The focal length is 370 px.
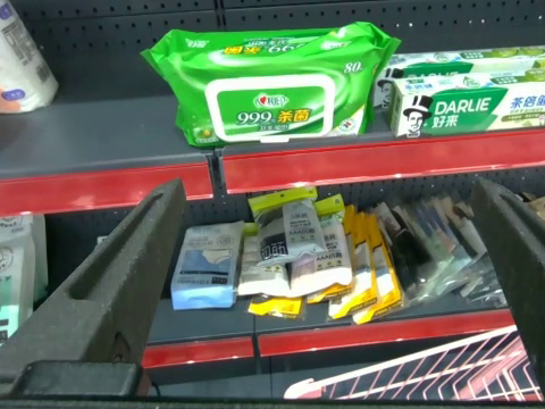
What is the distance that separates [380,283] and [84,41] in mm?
711

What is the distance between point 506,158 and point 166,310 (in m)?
0.689

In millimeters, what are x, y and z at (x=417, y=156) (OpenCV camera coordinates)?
(162, -54, 405)

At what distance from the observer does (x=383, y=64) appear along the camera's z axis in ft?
1.158

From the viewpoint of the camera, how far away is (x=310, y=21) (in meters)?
0.584

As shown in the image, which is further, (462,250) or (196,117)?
(462,250)

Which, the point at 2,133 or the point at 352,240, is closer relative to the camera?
the point at 2,133

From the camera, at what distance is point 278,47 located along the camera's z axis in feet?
1.111

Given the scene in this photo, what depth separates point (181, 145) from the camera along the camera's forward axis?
40.9 centimetres

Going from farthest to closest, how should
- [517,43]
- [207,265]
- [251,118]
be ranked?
[207,265], [517,43], [251,118]

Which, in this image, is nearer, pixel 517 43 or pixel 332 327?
pixel 517 43

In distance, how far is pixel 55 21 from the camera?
1.854ft

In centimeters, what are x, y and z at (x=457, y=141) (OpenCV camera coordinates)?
(20.2, -6.9, 39.2)

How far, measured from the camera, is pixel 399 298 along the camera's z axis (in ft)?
2.738

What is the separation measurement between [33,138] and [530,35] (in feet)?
2.437

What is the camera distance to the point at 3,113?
483 millimetres

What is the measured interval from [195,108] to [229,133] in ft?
0.134

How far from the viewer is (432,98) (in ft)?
1.190

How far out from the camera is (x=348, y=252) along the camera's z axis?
0.732 meters

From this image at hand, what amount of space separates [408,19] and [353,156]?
0.345 meters

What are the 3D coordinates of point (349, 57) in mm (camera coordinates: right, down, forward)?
(68, -130, 324)

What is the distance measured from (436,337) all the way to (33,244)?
988 millimetres

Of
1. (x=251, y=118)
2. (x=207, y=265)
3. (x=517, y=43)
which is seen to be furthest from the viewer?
(x=207, y=265)
